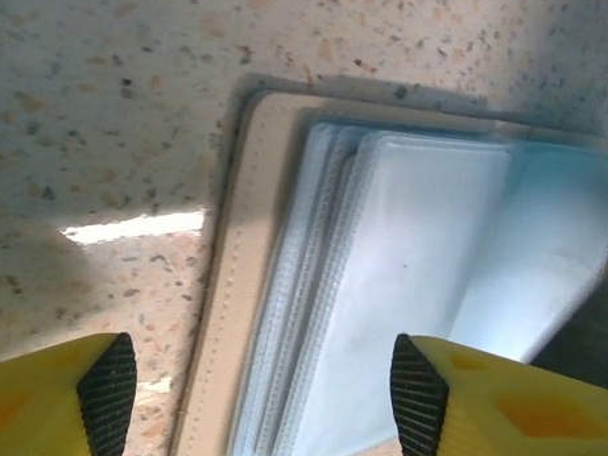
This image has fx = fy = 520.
<question>What is the projected distance from the fingertips to the card holder located at (388,278) along the approach direction?</question>
<answer>Roughly 3 centimetres.</answer>
<question>Quick one: lateral offset from the jaws to the card holder located at (388,278)?</question>
<answer>Close to 3 centimetres right.</answer>
